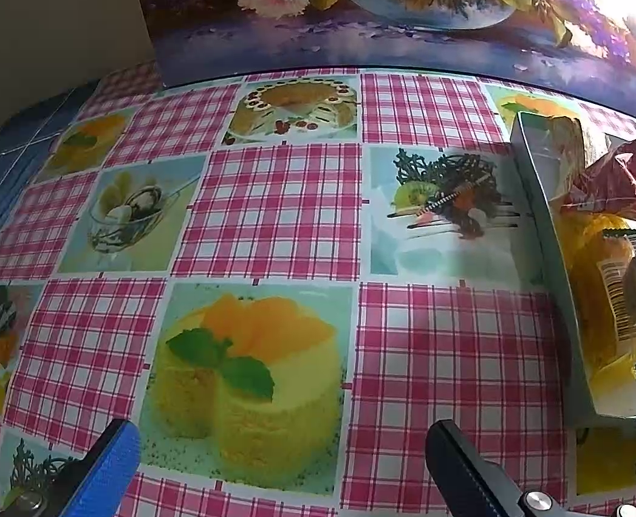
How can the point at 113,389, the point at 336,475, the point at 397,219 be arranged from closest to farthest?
the point at 336,475, the point at 113,389, the point at 397,219

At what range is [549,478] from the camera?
0.455 ft

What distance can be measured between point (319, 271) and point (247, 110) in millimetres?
199

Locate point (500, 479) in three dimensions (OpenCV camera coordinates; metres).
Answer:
(0.046, 0.050, 0.070)

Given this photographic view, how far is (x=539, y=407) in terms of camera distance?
6.36 inches

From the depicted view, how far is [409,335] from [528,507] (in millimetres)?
133

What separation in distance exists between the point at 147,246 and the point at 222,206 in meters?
0.06

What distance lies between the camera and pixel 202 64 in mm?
373

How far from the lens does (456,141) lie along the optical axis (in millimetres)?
278

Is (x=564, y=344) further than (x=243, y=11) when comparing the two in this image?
No

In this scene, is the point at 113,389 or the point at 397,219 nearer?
the point at 113,389

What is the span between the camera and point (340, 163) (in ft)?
0.90

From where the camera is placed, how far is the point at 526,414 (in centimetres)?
16.1

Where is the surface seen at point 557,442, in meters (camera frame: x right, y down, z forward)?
(0.130, 0.089, 0.149)

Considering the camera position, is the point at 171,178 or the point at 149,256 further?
the point at 171,178

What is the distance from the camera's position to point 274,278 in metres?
0.22

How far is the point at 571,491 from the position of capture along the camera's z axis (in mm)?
132

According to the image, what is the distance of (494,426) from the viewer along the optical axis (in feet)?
0.52

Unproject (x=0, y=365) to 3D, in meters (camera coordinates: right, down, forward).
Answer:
(-0.251, 0.074, 0.208)

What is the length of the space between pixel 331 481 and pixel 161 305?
0.15 metres

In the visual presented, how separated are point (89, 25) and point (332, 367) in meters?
0.60

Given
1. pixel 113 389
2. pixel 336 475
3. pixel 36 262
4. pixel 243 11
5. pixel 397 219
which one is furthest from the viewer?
pixel 243 11

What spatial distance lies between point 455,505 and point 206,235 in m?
0.22
